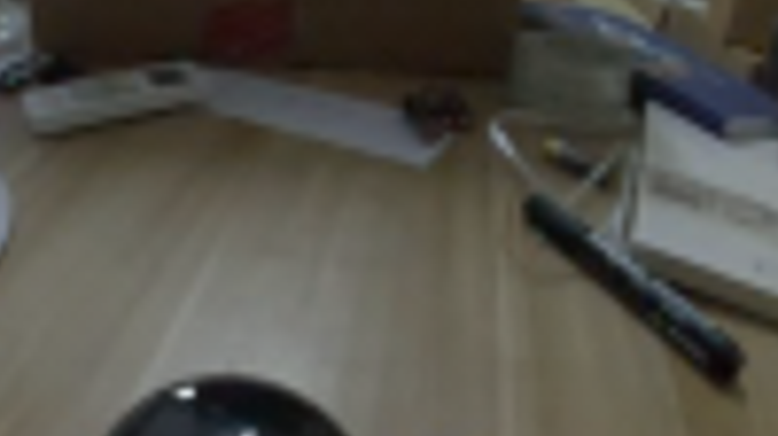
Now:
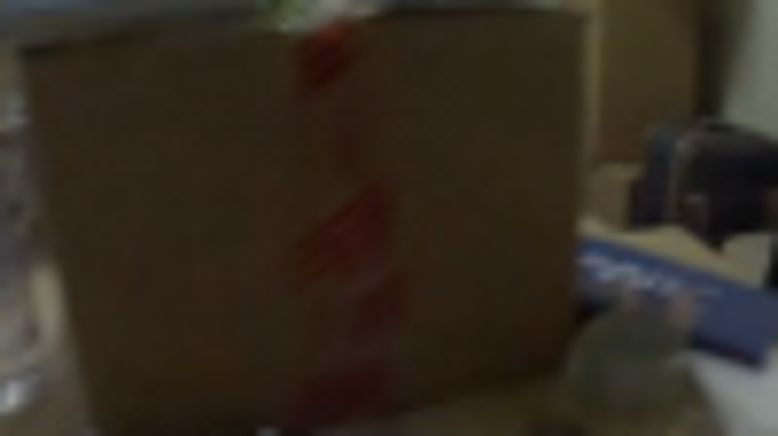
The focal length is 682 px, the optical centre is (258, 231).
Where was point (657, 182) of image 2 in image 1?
[777, 69]
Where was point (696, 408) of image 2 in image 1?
[623, 142]
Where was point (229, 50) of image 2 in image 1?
out of view
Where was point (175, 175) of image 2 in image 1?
out of view
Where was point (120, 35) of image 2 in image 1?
out of view
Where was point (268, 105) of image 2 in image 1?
out of view
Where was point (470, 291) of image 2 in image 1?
out of view
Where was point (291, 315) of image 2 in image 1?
out of view
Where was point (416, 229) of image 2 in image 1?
out of view
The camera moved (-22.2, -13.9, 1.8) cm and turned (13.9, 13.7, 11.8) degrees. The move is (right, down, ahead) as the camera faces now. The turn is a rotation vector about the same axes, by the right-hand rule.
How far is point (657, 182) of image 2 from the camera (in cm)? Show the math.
Match in image 1: (777, 69)
Lens distortion: too large to triangulate
Estimated depth ≈ 170.6 cm
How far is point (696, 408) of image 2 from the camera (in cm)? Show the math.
Match in image 1: (623, 142)
Lens distortion: too large to triangulate
Estimated depth ≈ 46.5 cm
